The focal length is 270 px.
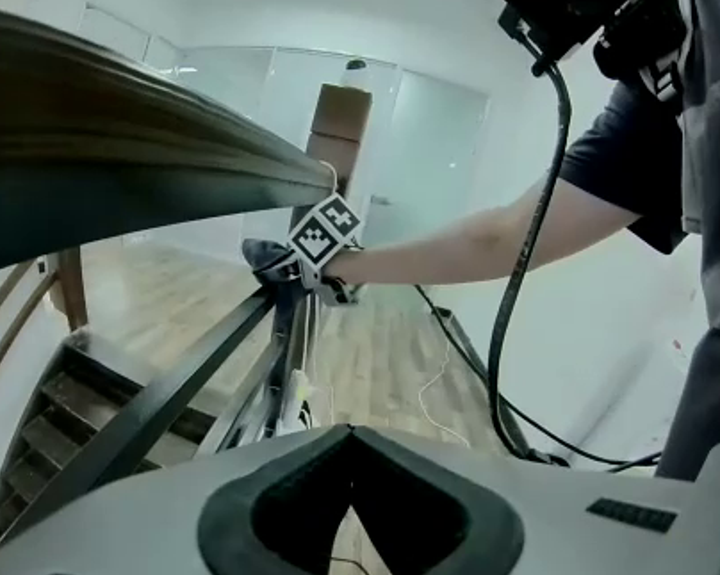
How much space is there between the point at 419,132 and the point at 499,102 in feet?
2.915

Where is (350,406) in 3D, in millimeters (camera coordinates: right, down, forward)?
(-49, 630, 1339)

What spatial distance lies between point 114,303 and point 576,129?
10.986 ft

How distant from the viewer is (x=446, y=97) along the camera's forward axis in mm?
2263

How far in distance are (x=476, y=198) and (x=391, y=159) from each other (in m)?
0.920

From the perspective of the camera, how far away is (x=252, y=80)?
2.278m

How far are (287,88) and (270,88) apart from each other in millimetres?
189

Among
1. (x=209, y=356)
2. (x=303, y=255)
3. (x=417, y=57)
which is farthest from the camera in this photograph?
(x=417, y=57)

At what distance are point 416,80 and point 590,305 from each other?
7.998 feet

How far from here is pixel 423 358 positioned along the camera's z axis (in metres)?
1.982

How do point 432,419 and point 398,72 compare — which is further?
point 398,72

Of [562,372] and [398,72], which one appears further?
[398,72]

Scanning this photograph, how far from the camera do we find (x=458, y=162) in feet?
8.029

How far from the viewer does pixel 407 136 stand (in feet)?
7.893

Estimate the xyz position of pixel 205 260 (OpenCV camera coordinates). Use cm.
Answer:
(-167.6, -30.4, 267.9)

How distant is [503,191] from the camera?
2275 mm

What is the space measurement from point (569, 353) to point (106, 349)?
2.434m

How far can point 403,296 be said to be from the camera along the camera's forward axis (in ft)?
9.426

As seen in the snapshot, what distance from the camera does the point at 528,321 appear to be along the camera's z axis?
5.233ft

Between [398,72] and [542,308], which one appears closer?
[542,308]

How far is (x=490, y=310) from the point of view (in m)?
2.096

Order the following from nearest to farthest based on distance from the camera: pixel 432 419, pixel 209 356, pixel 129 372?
pixel 209 356
pixel 129 372
pixel 432 419

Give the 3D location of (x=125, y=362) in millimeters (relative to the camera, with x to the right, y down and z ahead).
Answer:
(-1188, 373, 1067)
